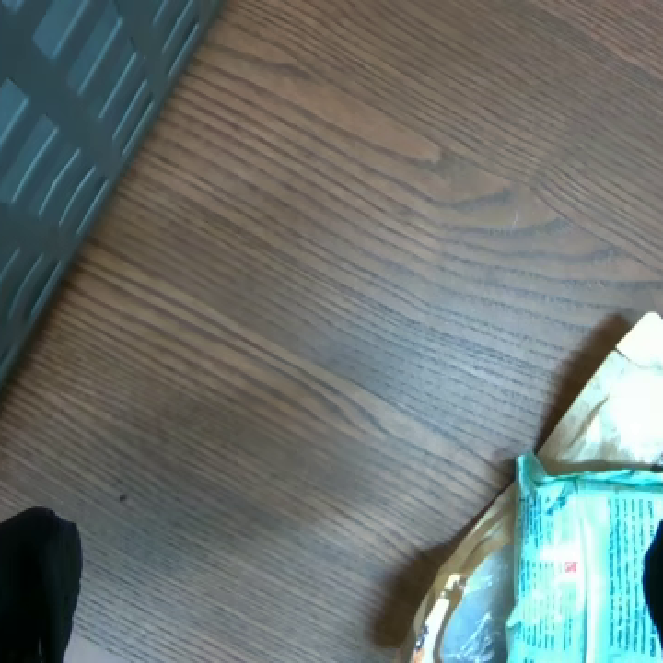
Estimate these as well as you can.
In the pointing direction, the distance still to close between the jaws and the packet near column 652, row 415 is 0.153m.
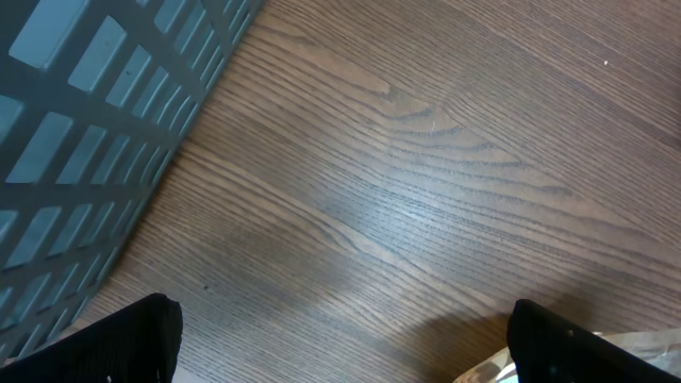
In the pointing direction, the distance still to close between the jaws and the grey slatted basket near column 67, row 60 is 0.046m.
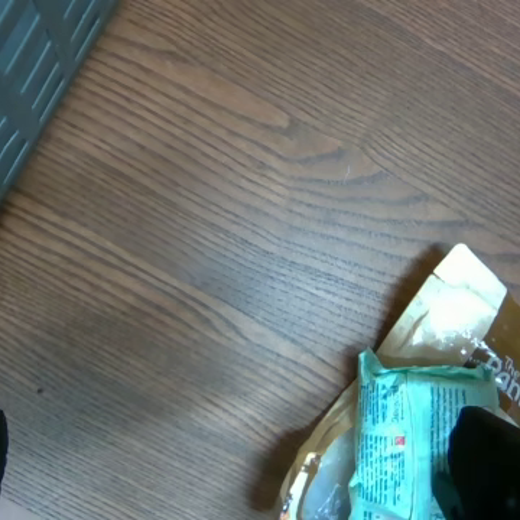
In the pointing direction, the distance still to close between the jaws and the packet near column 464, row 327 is 0.152m.
